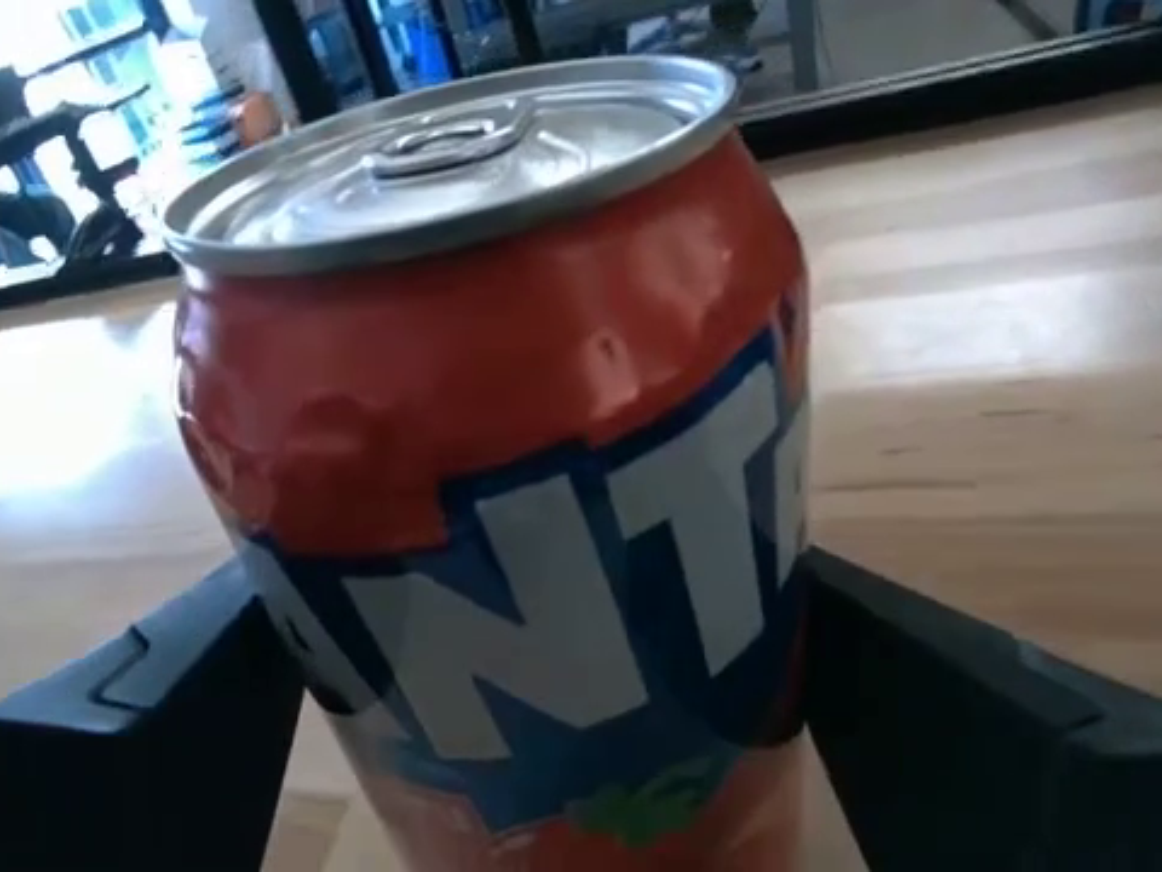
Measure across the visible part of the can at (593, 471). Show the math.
Actual span ≈ 5.6 cm
Endpoints: (213, 500), (805, 455)
Span in pixels = √((805 − 213)² + (500 − 455)²) = 594 px
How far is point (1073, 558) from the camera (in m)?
0.160
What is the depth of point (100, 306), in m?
0.503
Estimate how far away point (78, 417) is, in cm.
37.2
